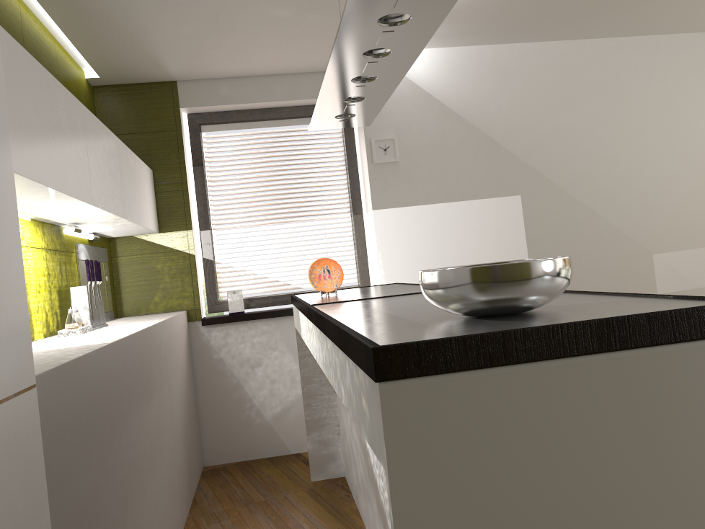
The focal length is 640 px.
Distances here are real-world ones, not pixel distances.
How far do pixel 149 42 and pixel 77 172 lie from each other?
150 cm

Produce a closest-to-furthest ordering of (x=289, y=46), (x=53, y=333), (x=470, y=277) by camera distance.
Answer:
(x=470, y=277), (x=53, y=333), (x=289, y=46)

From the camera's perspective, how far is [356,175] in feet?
15.5

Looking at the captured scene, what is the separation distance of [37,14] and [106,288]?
1.64 m

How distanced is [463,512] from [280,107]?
13.3 feet

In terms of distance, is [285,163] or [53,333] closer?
[53,333]

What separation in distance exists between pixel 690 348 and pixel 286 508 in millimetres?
2836

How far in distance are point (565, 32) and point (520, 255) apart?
63.2 inches

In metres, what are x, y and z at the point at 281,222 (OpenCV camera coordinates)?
(-0.52, -0.31, 4.69)

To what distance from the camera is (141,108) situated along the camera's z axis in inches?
173

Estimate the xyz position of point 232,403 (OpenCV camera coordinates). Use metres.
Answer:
(-0.83, 0.97, 4.43)

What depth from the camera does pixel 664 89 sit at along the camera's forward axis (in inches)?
189

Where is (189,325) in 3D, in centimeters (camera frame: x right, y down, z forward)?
(-113, 42, 440)

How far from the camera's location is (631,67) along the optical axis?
477 cm

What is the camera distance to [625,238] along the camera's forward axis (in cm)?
474

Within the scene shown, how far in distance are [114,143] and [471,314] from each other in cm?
254

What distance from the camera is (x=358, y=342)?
3.60 feet

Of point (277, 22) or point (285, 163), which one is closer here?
point (277, 22)

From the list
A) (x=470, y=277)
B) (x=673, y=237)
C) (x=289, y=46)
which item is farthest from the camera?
(x=673, y=237)

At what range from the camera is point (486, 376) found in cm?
99

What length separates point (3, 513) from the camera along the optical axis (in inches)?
48.6

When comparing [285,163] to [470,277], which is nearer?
[470,277]

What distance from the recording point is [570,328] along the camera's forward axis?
1.01 metres
